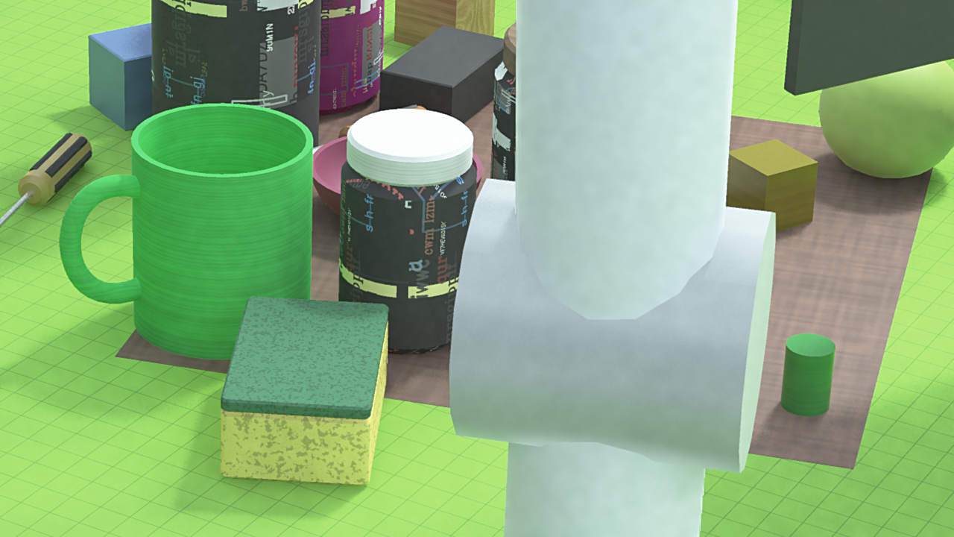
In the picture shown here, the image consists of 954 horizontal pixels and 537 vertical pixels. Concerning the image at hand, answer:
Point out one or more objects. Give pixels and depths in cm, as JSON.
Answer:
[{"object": "sponge", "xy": [305, 391], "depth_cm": 128.0}, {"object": "cube", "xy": [773, 182], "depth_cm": 151.6}]

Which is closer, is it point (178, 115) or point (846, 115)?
point (178, 115)

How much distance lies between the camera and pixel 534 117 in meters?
0.981

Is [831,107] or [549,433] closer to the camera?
[549,433]

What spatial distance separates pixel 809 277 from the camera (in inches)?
58.50

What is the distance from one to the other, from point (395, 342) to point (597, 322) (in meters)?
0.385

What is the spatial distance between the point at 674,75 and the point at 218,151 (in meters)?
0.508

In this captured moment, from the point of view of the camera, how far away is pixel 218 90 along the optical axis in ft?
5.045

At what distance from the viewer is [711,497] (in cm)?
129.1

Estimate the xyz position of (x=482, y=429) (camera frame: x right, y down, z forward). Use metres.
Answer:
(0.002, 0.056, 1.046)

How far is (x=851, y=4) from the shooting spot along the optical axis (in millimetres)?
1330

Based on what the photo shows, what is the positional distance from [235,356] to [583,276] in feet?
1.105

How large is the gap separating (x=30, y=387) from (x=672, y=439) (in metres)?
0.426

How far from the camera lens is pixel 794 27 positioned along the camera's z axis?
1.322m

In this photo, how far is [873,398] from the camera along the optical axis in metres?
1.377

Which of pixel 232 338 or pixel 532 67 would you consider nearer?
pixel 532 67

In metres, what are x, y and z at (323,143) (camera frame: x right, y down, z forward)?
(-0.082, -0.067, 1.609)

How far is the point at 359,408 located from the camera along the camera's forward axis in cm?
127.0
